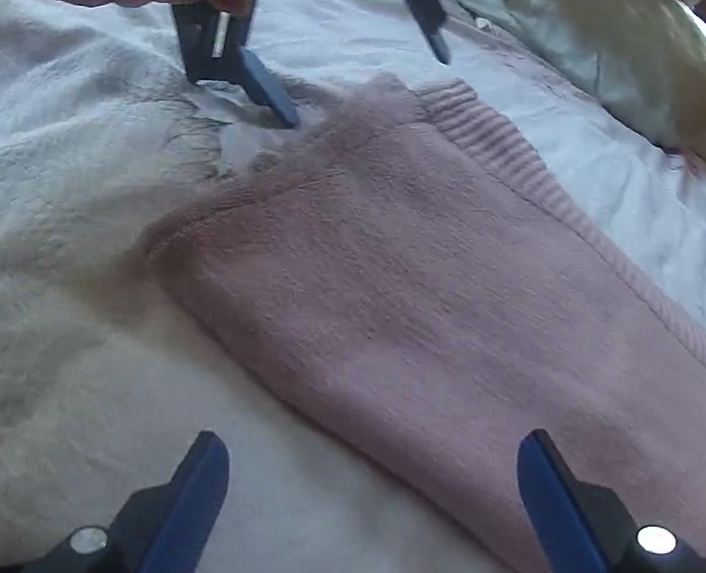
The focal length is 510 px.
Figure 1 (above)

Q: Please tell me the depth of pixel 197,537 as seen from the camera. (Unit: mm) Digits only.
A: 88
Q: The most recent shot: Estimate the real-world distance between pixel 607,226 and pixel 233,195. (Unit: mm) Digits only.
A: 320
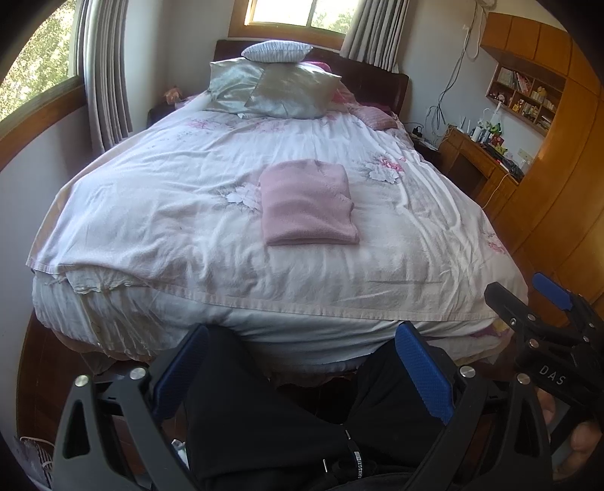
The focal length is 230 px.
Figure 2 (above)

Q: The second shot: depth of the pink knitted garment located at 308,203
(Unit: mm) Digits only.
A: 531
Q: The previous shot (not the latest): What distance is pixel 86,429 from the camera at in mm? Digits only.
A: 132
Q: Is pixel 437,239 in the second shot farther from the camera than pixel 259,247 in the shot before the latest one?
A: yes
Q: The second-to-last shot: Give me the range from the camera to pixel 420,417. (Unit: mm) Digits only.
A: 186
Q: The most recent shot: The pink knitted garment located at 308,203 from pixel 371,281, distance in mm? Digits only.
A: 230
